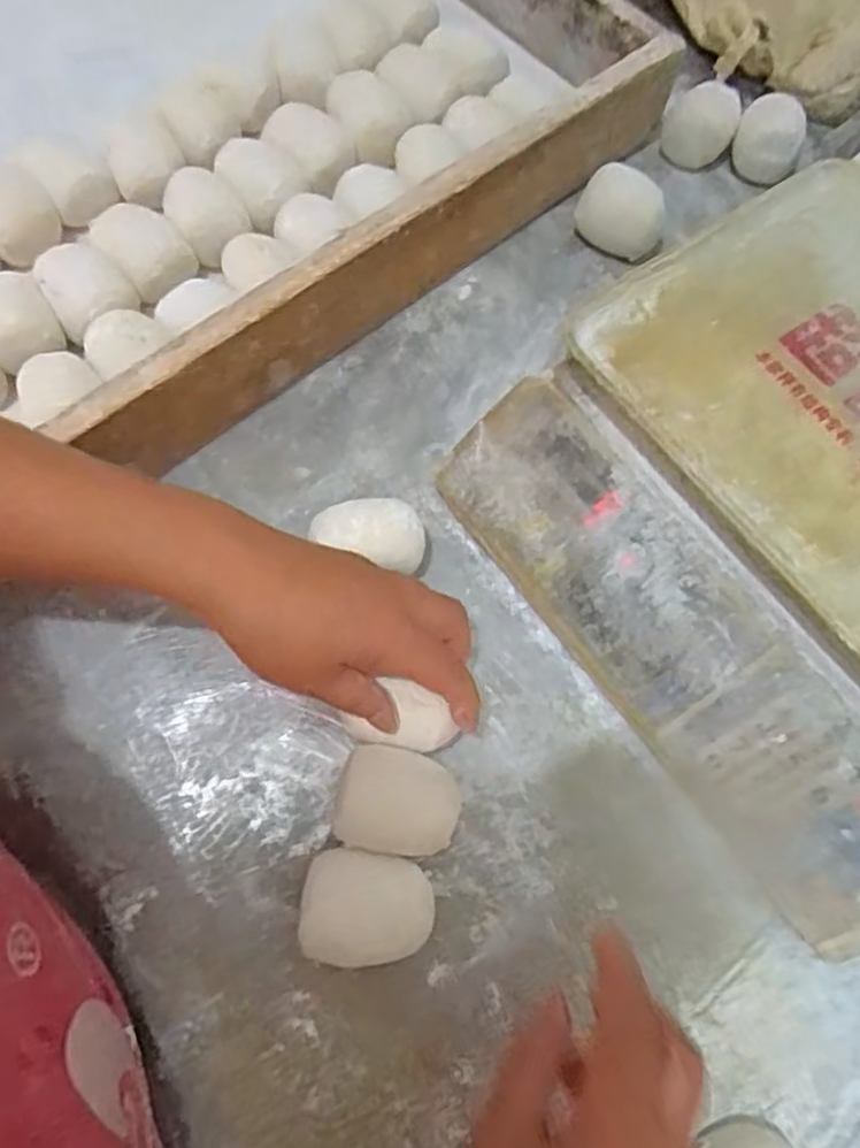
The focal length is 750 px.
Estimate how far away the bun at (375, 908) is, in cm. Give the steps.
Endpoints: (299, 911), (435, 911)
True size ≈ 6.6 cm
Size in pixels = 435 - 299 = 136 px
Depth = focal length × true size / size in pixels = 750 × 6.6 / 136 = 36.4 cm
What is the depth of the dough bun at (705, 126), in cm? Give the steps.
Endpoints: (701, 83), (700, 169)
True size ≈ 6.7 cm
Size in pixels = √((701 - 700)² + (169 - 83)²) = 86 px
Depth = focal length × true size / size in pixels = 750 × 6.7 / 86 = 58.4 cm
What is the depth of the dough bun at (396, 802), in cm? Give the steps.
Endpoints: (334, 802), (460, 802)
True size ≈ 6.4 cm
Size in pixels = 460 - 334 = 126 px
Depth = focal length × true size / size in pixels = 750 × 6.4 / 126 = 38.1 cm
